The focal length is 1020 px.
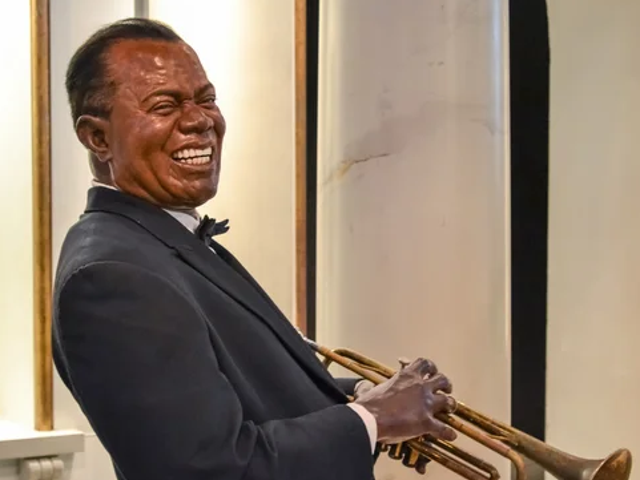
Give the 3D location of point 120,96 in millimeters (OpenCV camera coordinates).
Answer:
(-267, -192, 1371)

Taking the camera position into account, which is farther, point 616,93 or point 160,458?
point 616,93

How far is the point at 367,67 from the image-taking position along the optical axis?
84.7 inches

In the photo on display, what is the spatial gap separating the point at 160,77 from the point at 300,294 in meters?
1.75

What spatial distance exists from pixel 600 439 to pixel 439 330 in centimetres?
147

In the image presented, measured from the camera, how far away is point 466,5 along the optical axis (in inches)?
84.8

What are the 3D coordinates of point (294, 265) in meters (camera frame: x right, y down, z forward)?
(-0.08, 0.08, 3.10)

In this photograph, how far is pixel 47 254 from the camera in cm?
289

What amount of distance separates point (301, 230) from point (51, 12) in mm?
956

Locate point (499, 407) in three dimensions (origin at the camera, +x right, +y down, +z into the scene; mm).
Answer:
(380, 355, 2152)

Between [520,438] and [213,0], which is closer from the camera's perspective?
[520,438]

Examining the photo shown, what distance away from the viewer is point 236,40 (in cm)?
317

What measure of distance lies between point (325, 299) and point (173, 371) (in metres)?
1.10

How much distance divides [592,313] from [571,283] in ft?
0.43

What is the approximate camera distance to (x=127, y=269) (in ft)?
3.94

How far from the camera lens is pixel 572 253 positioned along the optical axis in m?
3.44

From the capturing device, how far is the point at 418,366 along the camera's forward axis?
142cm

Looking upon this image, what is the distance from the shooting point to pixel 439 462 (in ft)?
4.96

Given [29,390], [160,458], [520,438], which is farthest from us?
[29,390]

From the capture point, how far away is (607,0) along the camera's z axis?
3310 mm

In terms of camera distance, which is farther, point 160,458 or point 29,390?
point 29,390

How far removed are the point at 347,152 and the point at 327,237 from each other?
19 centimetres

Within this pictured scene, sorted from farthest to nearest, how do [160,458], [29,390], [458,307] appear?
[29,390] > [458,307] > [160,458]
